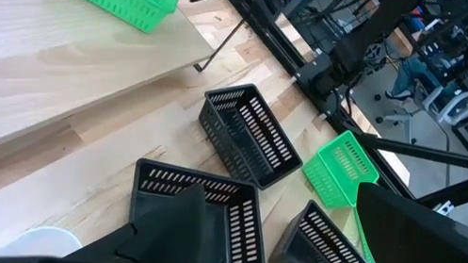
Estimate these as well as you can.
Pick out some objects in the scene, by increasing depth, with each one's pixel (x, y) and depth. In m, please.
1. black plastic basket: [245, 133]; 0.515 m
2. green plastic basket: [335, 173]; 0.636 m

